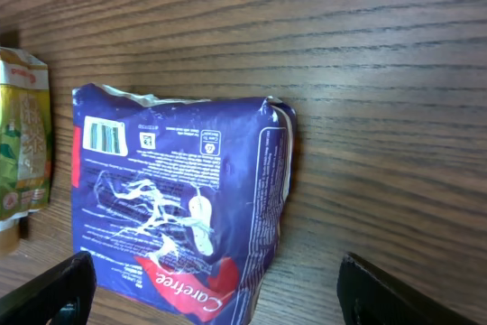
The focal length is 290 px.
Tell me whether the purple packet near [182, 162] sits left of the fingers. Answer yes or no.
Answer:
yes
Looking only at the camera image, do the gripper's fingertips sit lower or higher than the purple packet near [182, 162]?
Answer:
lower
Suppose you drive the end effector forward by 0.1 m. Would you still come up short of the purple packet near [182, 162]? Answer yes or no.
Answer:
no
